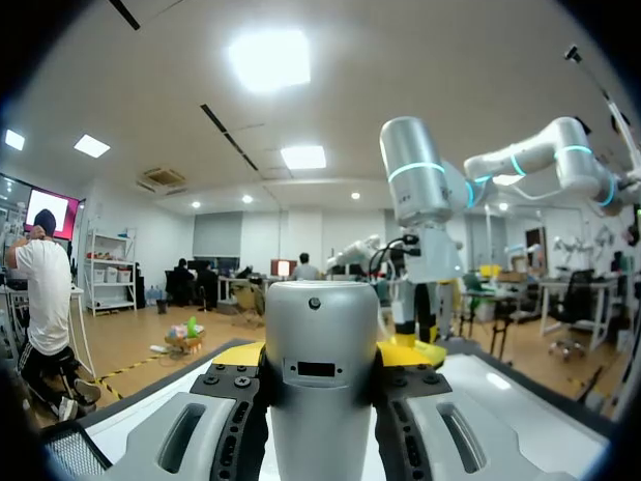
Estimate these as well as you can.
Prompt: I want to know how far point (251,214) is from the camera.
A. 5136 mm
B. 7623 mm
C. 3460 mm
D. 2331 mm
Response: A

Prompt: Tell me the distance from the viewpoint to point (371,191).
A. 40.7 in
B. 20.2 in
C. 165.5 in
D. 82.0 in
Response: C

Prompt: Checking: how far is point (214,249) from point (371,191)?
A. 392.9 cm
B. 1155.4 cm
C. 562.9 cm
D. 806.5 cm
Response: A

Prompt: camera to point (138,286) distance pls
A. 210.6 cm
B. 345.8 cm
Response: B

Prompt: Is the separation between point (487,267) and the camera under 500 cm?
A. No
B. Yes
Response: B

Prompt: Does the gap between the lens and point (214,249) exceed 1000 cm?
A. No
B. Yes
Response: A

